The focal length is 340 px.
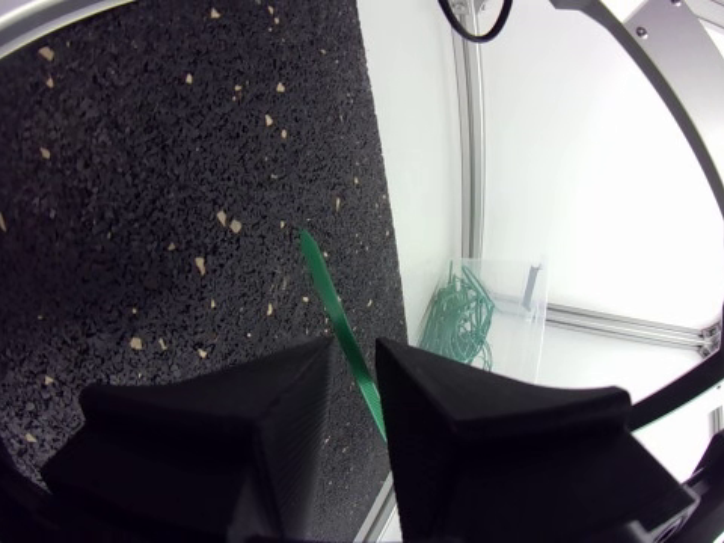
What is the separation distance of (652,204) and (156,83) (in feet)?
2.421

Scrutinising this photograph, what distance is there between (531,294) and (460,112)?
32.4cm

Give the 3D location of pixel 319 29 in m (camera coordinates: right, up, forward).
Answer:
(-0.023, 0.128, 0.148)

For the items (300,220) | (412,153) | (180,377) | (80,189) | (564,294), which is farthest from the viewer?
(564,294)

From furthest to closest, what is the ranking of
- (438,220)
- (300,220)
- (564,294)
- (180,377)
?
(564,294) > (438,220) > (300,220) > (180,377)

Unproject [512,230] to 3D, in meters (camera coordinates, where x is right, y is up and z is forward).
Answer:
(0.317, 0.085, 0.672)

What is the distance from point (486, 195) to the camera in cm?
64.5

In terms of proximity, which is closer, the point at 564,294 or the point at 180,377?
the point at 180,377

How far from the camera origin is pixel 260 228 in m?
0.147

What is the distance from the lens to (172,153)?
0.322ft

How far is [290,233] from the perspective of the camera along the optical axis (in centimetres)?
16.8

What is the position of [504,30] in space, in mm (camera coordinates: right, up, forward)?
(233, 386, 419)

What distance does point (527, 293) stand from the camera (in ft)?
1.563

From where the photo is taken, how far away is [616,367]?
2.053 ft

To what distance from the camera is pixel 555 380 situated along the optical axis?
0.653 meters

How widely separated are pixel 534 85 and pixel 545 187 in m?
0.200

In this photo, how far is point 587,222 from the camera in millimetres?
574

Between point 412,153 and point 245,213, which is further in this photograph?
point 412,153

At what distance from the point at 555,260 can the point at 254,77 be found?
0.725 metres

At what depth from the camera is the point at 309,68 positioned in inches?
5.94

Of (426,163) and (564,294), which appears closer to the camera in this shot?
(426,163)

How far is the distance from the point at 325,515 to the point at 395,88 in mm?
414
